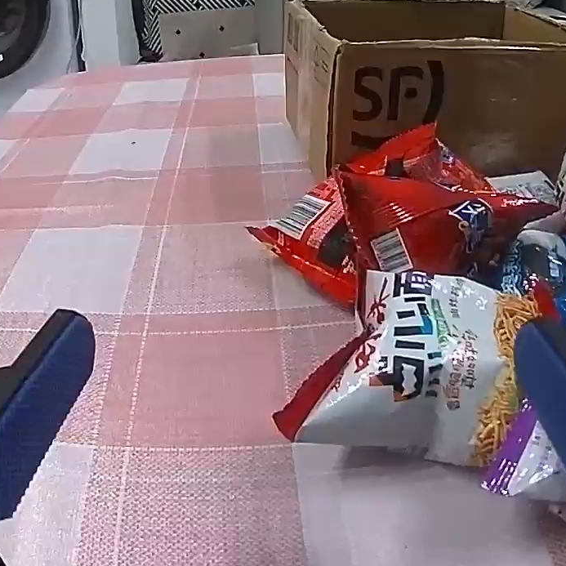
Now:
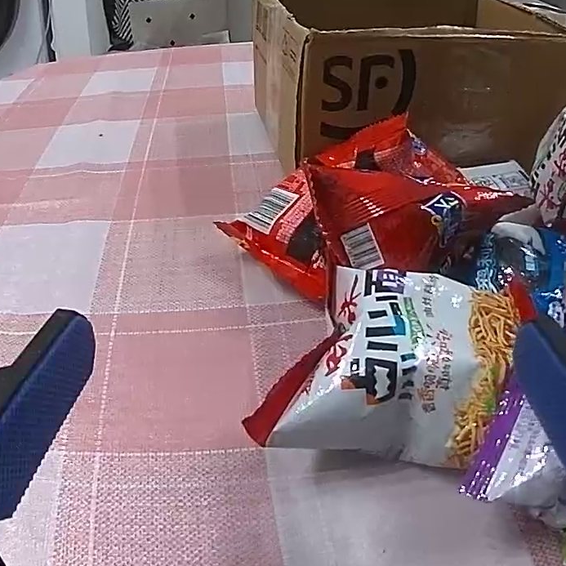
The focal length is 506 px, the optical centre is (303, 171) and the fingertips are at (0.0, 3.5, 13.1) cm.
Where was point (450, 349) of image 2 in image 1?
[475, 349]
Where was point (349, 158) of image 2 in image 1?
[379, 165]
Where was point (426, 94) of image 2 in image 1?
[454, 104]
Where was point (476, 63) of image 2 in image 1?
[502, 74]
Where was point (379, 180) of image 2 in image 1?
[408, 187]
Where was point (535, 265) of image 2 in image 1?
[559, 272]
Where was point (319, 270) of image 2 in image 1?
[349, 275]
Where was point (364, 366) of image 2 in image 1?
[392, 364]
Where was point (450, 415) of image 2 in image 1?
[474, 413]
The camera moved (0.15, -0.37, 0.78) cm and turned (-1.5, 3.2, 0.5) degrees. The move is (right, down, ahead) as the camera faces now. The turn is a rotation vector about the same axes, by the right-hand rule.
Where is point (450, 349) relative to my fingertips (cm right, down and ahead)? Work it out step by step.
In image 1: (475, 349)
Lens distortion: too large to triangulate
Estimated depth ≈ 17.3 cm
Right of the camera ≈ 5.5 cm
Down from the camera ≈ 6.6 cm
From the fingertips = (right, down, depth) − fingertips = (5.5, 6.6, 17.3) − (0.0, 3.5, 13.1) = (5.5, 3.1, 4.2) cm
Would the fingertips close on that exact spot? no
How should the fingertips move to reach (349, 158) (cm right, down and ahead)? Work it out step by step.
In image 1: (379, 165)
Lens distortion: small
Corrected for the turn = (379, 165) rotated by (1.5, -3.2, -0.5) degrees = (350, 151)
Disparity in y = 151 − 158 = -7 px, too small to triangulate
Estimated depth ≈ 29.6 cm
Right of the camera = (x − centre x) × depth / focal length = (349 − 303) × 29.6 / 506 = 2.7 cm
Down from the camera = (y − centre y) × depth / focal length = (158 − 171) × 29.6 / 506 = -0.8 cm
From the fingertips = (right, down, depth) − fingertips = (2.7, -0.8, 29.6) − (0.0, 3.5, 13.1) = (2.7, -4.3, 16.5) cm
Would the fingertips close on that exact spot? no
